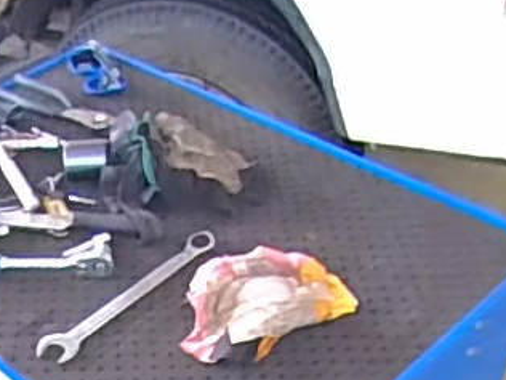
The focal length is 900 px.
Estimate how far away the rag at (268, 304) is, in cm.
83.9
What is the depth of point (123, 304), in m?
0.860
